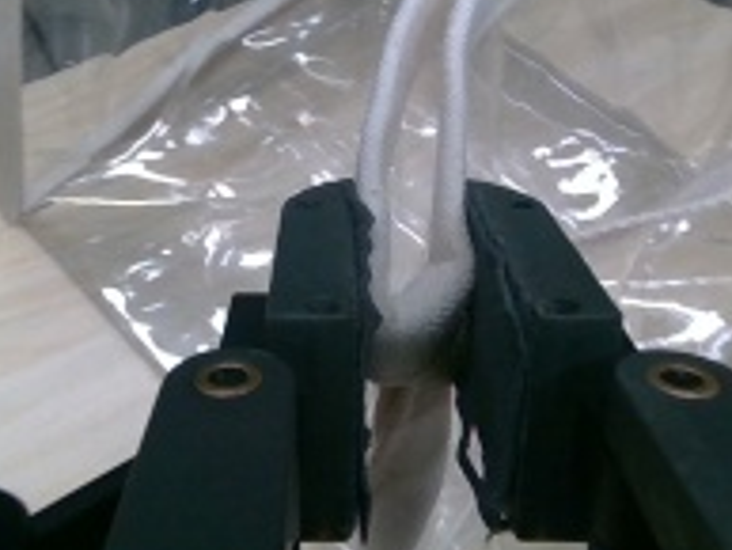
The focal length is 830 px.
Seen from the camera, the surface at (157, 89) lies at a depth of 32.9 cm.
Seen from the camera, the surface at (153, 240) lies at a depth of 30.7 cm.
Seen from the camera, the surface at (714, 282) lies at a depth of 30.3 cm.
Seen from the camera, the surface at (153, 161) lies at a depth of 31.9 cm.
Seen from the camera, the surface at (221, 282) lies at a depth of 30.0 cm.
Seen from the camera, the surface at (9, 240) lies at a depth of 30.7 cm.
